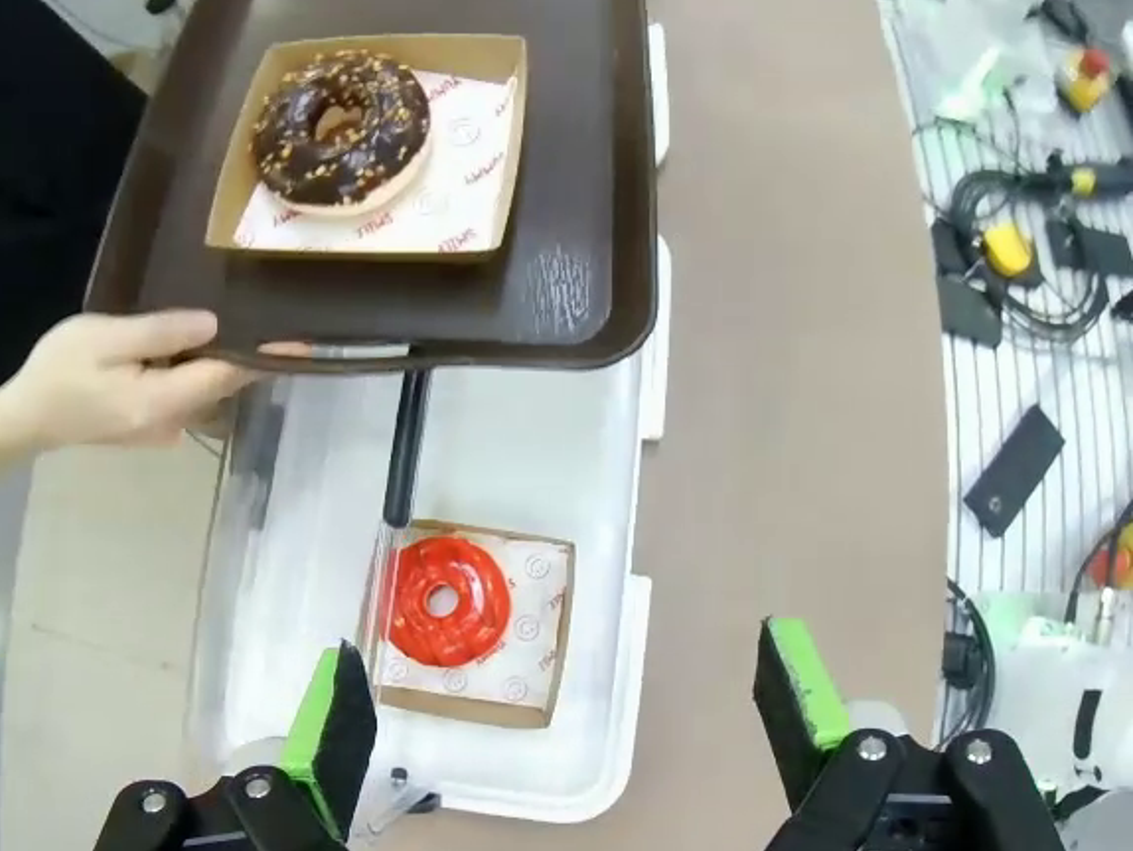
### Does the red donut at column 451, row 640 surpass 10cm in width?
No

